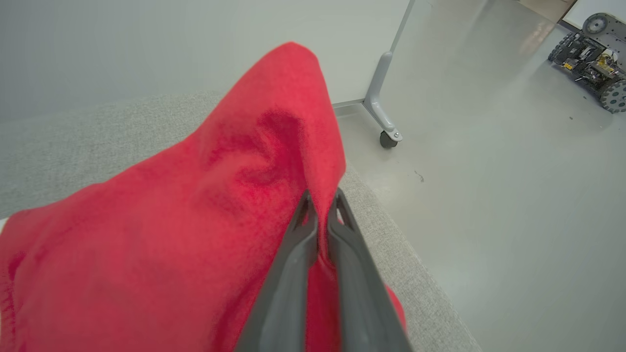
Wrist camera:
Input: Could you estimate how far the surface at (x=108, y=111) is from the camera?
[a] 23.5 centimetres
[b] 11.4 centimetres
Output: [a] 23.5 centimetres
Input: Range to the grey fabric-covered bench located at (x=98, y=137)?
[a] 15.3 centimetres
[b] 21.6 centimetres
Output: [b] 21.6 centimetres
Input: What is the depth value of the surface at (x=194, y=121)?
[a] 25.4 centimetres
[b] 13.5 centimetres
[c] 3.8 centimetres
[d] 7.2 centimetres
Output: [a] 25.4 centimetres
Input: What's the depth of the surface at (x=56, y=134) in this frame?
[a] 20.7 centimetres
[b] 33.7 centimetres
Output: [a] 20.7 centimetres
